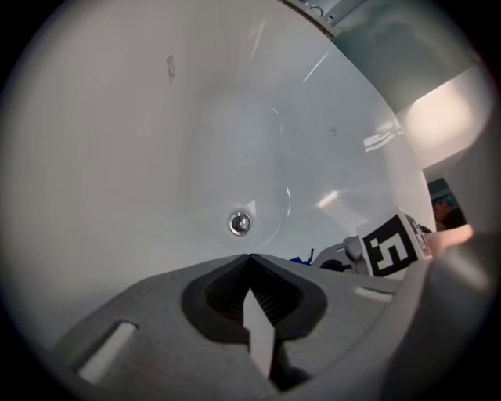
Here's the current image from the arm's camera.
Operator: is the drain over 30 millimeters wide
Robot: yes
